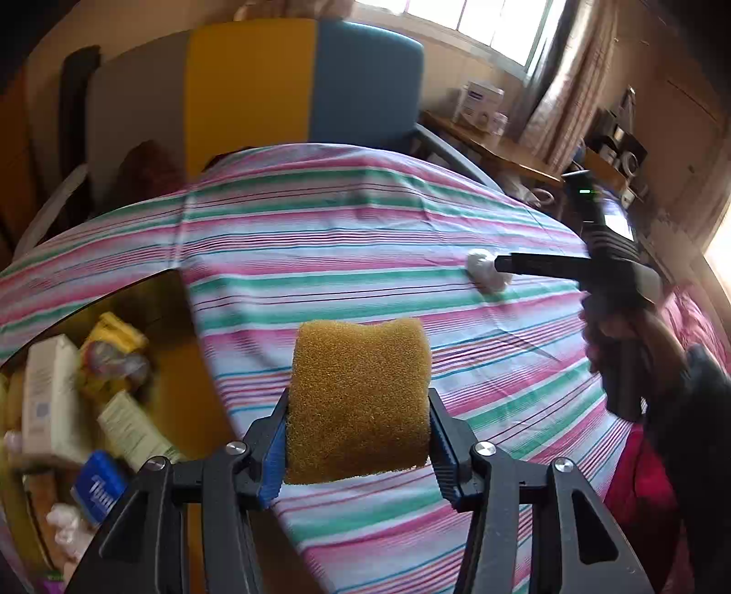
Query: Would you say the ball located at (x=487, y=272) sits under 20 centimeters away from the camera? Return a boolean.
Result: False
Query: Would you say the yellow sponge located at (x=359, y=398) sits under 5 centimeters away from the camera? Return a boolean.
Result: False
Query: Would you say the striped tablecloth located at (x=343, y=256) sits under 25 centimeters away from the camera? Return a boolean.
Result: False
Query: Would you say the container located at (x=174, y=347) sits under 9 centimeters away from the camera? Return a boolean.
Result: False
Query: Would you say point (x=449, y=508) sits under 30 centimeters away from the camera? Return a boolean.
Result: True
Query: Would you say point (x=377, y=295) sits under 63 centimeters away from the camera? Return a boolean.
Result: True
